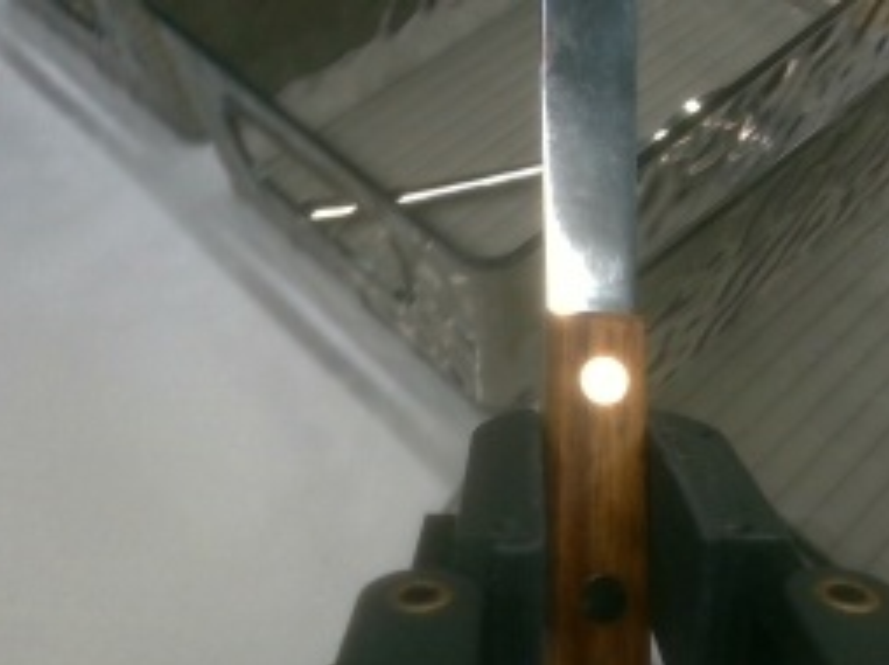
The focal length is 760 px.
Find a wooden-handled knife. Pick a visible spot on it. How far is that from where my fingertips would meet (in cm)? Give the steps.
Where the fingertips would meet: pixel (584, 464), depth ≈ 11.2 cm
Wooden-handled knife: pixel (589, 435), depth ≈ 8.5 cm
Ahead = object depth − fingertip depth = 8.5 − 11.2 = -2.7 cm
Right of the fingertips ≈ -0.1 cm
Down from the fingertips ≈ -0.5 cm
Straight-line distance = √(ahead² + right² + down²) = √((-2.7)² + (-0.1)² + (-0.5)²) = 2.7 cm
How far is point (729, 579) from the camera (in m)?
0.071
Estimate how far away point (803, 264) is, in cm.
26.1
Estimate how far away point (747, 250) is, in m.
0.209
